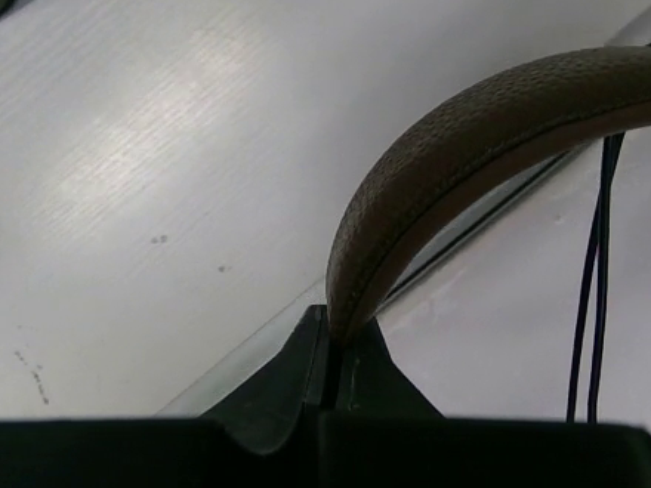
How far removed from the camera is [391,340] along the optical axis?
0.377 meters

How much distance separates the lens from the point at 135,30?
32.0 centimetres

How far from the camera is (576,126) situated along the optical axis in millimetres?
98

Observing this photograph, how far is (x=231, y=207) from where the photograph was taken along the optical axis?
0.351 meters

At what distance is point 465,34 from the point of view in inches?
12.93

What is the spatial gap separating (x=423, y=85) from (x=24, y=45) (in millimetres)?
217

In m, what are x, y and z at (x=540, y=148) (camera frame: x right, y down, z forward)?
(0.038, -0.017, 0.100)

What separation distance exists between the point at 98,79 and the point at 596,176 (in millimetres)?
297

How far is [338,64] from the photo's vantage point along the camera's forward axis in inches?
13.00

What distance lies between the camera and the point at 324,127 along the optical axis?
13.38 inches

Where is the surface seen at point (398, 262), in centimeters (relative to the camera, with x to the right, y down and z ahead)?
(1.4, 0.4, 10.9)

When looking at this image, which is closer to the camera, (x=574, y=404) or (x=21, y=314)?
(x=21, y=314)

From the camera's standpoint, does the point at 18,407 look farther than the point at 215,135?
Yes

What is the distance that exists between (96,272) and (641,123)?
325mm

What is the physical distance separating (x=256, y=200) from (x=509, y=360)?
199 mm

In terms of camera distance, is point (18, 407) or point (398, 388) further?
point (18, 407)

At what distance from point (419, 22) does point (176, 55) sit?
13.5 centimetres

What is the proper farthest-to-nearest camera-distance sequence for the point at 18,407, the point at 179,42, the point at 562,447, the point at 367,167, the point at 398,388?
the point at 18,407, the point at 367,167, the point at 179,42, the point at 398,388, the point at 562,447

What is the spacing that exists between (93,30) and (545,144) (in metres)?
0.289

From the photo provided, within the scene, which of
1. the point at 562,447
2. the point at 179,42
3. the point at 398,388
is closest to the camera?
the point at 562,447

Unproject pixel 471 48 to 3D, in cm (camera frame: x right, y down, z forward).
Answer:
(8.4, -11.3, 33.1)

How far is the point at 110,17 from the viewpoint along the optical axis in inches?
12.51

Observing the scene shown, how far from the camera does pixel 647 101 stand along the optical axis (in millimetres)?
97
